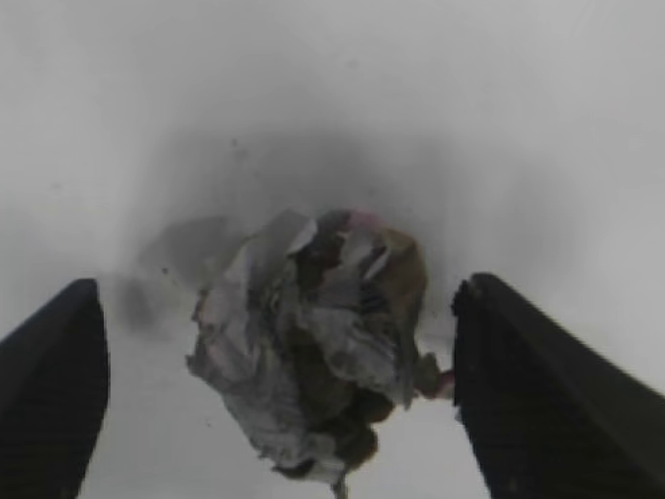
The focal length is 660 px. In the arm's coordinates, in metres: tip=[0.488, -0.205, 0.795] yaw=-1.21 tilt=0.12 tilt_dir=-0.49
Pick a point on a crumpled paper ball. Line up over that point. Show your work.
Crumpled paper ball: pixel (312, 351)
Spot straight below the gripper: (278, 295)
Gap right in the picture ~ 0.006 m
Gap up in the picture ~ -0.008 m
Picture right, in the arm's axes = (cos(yaw), sin(yaw)) = (cos(-1.21), sin(-1.21)) = (0.353, -0.936)
Picture up, in the arm's axes = (-sin(yaw), cos(yaw)) = (0.936, 0.353)
Move = gap right * picture right + gap up * picture up = 0.006 * (0.353, -0.936) + (-0.008) * (0.936, 0.353) = (-0.005, -0.008) m
Target = tip + move = (0.488, -0.205) + (-0.005, -0.008) = (0.483, -0.213) m
Length of the move = sqrt((-0.005)**2 + (-0.008)**2) = 0.009 m
Already lined up (within 0.02 m)? 0.009 < 0.02, so yes
